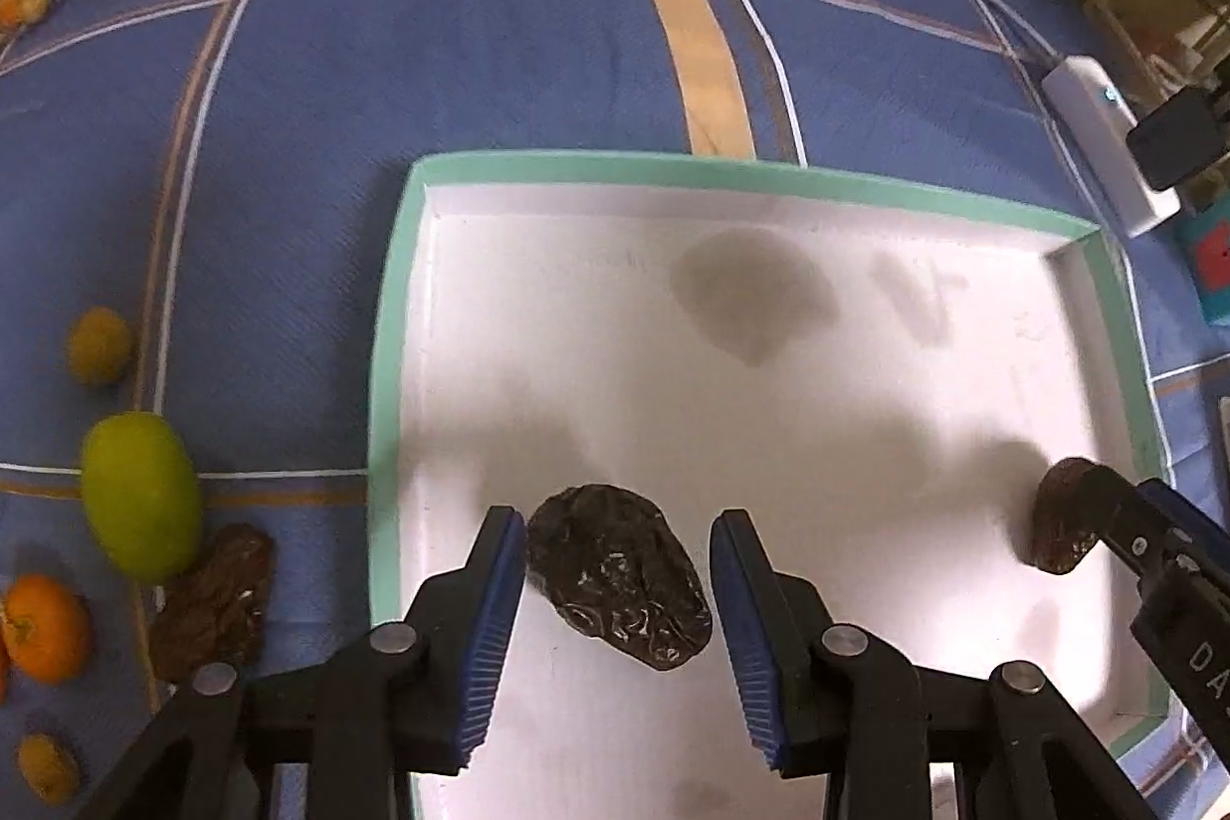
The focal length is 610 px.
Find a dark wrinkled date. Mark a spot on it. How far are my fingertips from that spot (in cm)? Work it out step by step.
Where the fingertips would meet: at (608, 519), depth ≈ 13.1 cm
Dark wrinkled date: at (616, 586), depth ≈ 14.1 cm
Ahead = object depth - fingertip depth = 14.1 - 13.1 = 1.0 cm
Right of the fingertips ≈ 0.2 cm
Down from the fingertips ≈ 2.0 cm
Distance = √(ahead² + right² + down²) = √(1.0² + 0.2² + 2.0²) = 2.2 cm
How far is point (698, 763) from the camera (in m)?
0.154
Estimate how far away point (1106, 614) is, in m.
0.186
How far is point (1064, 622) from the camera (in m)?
0.182
